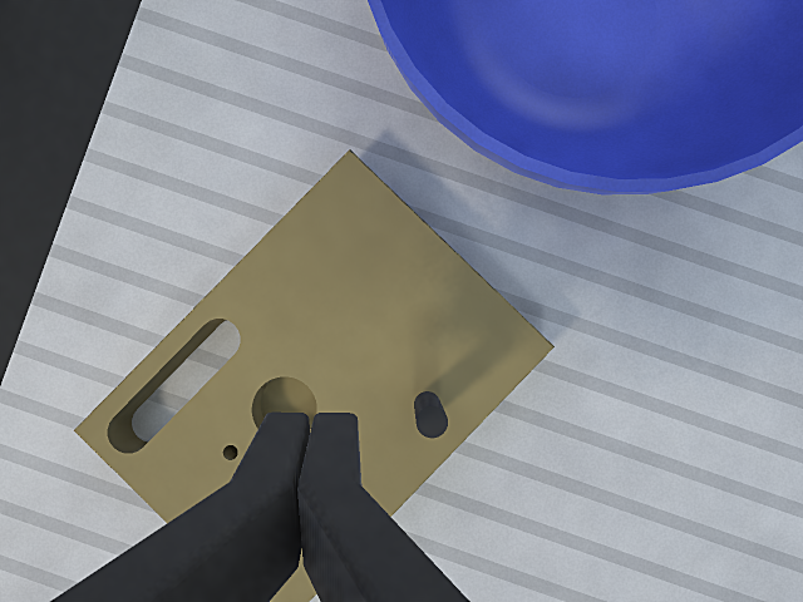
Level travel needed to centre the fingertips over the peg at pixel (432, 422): 2.6 centimetres
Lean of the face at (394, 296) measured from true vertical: 90°
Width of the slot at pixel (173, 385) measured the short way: 1.3 centimetres
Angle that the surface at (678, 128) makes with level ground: 48°
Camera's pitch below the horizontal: 88°
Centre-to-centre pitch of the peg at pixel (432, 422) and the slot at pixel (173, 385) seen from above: 7.6 centimetres
